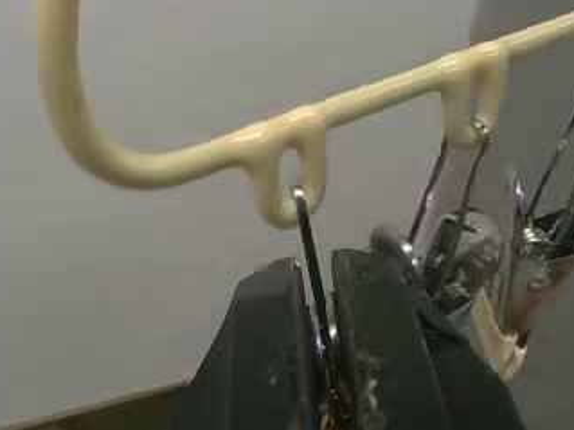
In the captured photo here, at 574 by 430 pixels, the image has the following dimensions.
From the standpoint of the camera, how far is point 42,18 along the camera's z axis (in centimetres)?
9.8

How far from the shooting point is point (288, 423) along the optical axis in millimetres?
69

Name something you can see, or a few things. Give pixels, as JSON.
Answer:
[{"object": "end clip", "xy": [310, 252]}]

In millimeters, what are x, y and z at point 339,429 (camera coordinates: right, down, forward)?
(6, 26, 85)

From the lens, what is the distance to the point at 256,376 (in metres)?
0.075

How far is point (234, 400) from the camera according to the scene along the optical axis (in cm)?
7.2

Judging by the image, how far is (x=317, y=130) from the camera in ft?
0.358

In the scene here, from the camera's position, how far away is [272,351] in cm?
7.8

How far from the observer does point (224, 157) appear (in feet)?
0.341

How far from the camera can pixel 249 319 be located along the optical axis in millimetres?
87
